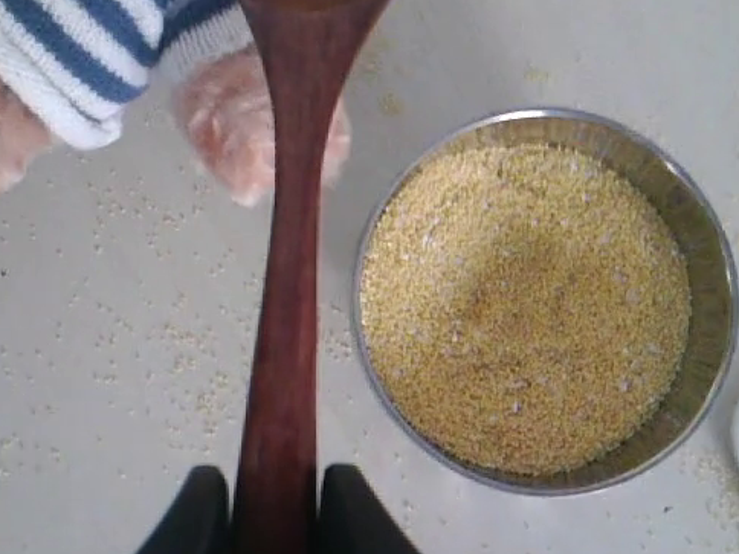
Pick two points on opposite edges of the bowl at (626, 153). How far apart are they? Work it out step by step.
Physical span: about 13.9 cm
Edges: (410, 166), (684, 440)
Span in the image = sqrt((684 - 410)^2 + (440 - 166)^2) = 387 px
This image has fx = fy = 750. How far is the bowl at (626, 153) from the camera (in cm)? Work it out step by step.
Depth = focal length * physical span / span in the image = 750 * 13.9 / 387 = 26.9 cm
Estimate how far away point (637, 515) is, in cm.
33.2
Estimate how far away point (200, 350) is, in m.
0.336
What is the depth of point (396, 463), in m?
0.332
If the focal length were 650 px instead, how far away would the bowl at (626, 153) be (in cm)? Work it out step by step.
Depth = focal length * physical span / span in the image = 650 * 13.9 / 387 = 23.3 cm
